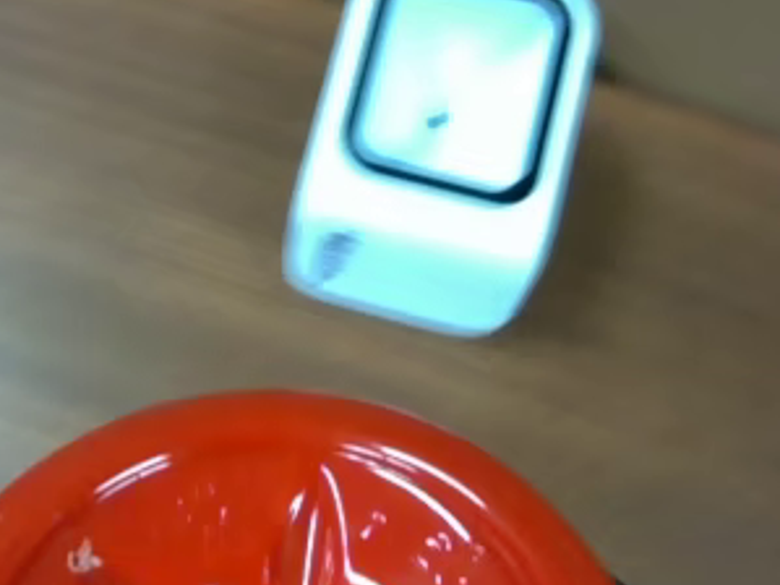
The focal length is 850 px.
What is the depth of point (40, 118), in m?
0.38
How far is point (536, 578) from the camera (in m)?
0.07
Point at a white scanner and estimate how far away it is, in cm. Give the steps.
Location: (429, 191)
Edges: (319, 102), (568, 169)
Apparent size = sqrt((568 - 319)**2 + (169 - 102)**2) = 258 px
Actual size ~ 9.2 cm
Depth = focal length * actual size / apparent size = 850 * 9.2 / 258 = 30.3 cm
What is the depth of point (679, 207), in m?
0.37
